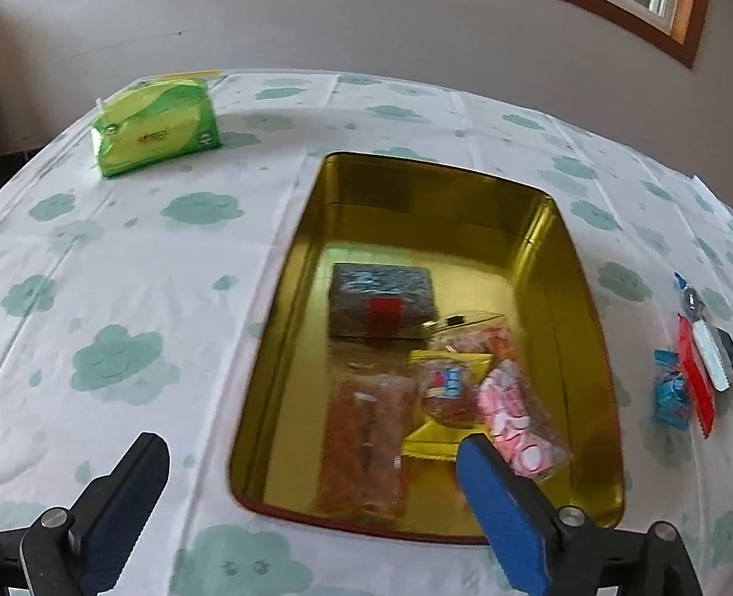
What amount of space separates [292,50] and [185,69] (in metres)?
0.408

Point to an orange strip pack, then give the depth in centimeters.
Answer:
(365,438), 16.9 centimeters

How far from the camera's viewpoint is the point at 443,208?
11.63 inches

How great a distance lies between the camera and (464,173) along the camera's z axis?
0.267 m

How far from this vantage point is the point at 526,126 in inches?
18.92

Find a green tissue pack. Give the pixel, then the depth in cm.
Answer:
(158, 128), 31.3 cm

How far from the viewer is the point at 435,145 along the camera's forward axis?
1.291ft

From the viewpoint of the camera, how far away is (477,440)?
4.08 inches

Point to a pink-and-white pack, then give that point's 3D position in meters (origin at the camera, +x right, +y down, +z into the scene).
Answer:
(520, 419), at (0.067, 0.050, 0.148)

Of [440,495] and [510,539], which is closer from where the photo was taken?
[510,539]

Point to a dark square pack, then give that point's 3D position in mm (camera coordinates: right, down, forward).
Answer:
(381, 301), at (8, 2, 209)

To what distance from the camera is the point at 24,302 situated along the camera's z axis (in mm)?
216

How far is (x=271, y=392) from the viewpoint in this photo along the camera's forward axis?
0.193 meters

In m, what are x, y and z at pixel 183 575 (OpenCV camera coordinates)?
(-0.083, 0.131, 0.130)

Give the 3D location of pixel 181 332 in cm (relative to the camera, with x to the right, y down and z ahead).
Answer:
(-11.4, 2.0, 21.7)

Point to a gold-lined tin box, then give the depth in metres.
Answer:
(585,307), 0.203 metres

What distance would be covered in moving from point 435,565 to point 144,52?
63.28 inches

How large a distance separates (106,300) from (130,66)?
1422 millimetres

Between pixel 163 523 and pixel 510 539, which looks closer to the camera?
pixel 510 539

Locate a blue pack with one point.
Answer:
(670,397)

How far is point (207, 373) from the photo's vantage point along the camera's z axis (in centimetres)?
20.2

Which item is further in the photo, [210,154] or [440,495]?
[210,154]

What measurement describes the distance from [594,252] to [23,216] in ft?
1.905
